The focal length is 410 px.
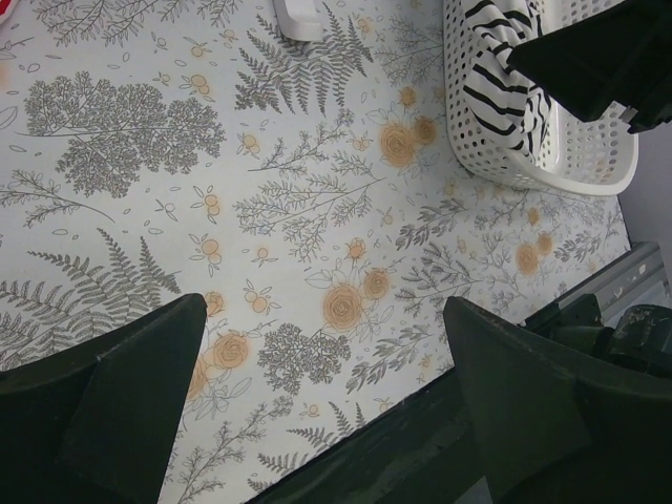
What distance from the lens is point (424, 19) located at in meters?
0.444

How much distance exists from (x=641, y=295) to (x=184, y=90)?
0.681 metres

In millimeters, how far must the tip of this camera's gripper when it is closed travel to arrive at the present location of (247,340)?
196

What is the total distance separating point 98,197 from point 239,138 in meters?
0.117

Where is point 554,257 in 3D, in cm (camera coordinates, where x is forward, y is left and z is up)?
(52.0, -28.9, -0.2)

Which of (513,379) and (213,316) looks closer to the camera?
(513,379)

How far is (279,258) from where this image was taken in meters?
0.346

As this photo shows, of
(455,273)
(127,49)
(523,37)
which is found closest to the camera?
(127,49)

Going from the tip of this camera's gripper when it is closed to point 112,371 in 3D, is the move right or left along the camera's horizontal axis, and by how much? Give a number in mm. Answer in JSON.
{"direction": "left", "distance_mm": 44}

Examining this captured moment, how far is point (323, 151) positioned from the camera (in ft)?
1.225

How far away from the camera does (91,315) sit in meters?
0.280

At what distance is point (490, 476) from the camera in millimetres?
110

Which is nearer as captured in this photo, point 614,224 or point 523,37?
point 523,37

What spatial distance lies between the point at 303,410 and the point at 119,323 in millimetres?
162

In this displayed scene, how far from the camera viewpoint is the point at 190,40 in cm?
32.4

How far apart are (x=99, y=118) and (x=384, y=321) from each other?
288mm

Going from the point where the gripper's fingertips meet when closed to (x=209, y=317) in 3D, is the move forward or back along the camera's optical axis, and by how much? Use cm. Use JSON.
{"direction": "forward", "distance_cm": 16.7}

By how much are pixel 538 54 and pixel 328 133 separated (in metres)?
0.177

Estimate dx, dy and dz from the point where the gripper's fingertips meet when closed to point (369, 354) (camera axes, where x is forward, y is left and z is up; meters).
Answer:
(0.232, -0.040, -0.073)

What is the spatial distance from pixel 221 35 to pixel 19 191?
193 mm

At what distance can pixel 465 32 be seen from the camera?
1.331ft

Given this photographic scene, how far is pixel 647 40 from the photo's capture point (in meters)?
0.224

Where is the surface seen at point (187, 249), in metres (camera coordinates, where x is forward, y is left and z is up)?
(0.313, 0.107, 0.005)

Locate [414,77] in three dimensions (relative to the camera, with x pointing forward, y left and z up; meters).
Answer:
(0.430, -0.091, 0.188)

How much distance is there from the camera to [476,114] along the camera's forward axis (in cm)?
36.6

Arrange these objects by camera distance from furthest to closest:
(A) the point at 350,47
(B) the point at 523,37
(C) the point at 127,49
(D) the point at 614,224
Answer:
1. (D) the point at 614,224
2. (A) the point at 350,47
3. (B) the point at 523,37
4. (C) the point at 127,49
